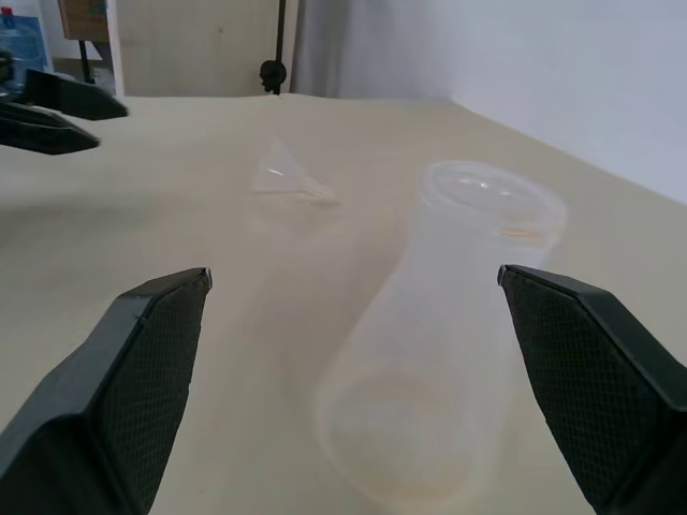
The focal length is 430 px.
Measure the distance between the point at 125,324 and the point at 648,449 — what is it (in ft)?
0.26

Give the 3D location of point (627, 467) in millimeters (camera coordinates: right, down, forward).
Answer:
(42, 31, 61)

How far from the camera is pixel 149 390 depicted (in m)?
0.07

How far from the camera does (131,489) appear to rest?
63 mm

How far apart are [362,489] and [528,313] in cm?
12.8

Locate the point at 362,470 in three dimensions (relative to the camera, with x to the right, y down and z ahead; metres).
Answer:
(0.011, 0.094, 0.186)

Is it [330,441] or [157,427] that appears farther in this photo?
[330,441]

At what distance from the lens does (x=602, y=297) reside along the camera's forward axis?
2.85 inches

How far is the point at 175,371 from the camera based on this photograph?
7.9cm

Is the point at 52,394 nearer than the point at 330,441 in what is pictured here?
Yes

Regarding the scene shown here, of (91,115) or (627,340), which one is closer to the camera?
(627,340)

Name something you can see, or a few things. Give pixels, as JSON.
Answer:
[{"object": "funnel", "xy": [289, 175]}]

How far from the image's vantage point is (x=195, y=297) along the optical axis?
0.304ft

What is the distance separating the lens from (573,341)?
72 millimetres

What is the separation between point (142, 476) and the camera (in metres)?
0.07

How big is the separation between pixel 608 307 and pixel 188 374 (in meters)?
0.08

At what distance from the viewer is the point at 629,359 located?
6.1 cm
